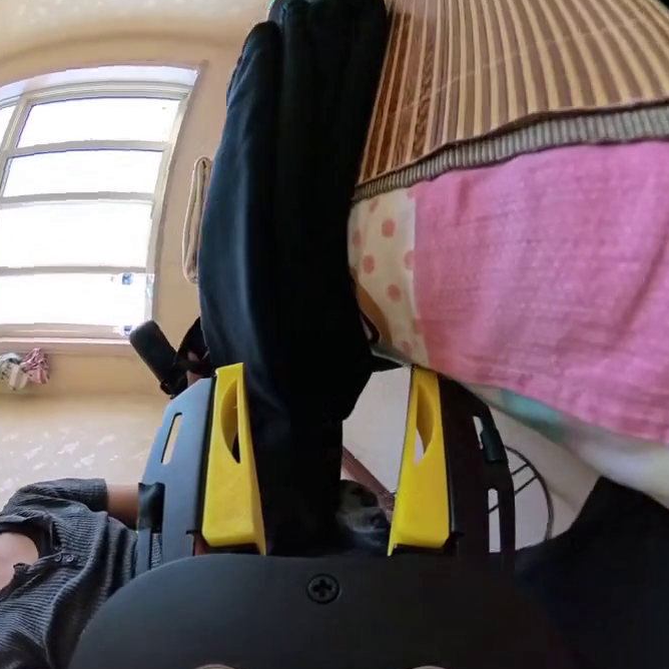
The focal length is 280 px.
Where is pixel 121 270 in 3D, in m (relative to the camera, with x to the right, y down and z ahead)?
(-1.561, -0.523, 1.722)

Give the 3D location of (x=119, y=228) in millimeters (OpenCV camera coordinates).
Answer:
(-1570, -842, 1671)

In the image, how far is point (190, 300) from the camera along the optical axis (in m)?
1.890

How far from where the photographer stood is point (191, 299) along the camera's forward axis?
1.889 metres

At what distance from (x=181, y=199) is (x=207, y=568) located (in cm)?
221.0

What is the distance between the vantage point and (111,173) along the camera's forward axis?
1.550 metres

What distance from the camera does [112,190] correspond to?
5.193 ft

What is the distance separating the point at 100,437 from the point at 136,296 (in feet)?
3.510

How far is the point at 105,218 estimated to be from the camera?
1.601 meters

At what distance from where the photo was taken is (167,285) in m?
1.795

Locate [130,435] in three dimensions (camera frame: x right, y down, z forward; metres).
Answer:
(-1.211, 0.560, 1.327)

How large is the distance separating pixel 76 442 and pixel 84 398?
59.8 cm

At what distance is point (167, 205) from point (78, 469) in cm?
172.2

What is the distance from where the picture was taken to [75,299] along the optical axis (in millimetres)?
1585

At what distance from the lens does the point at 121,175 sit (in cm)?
159.3

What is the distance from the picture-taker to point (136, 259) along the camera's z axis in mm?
1774
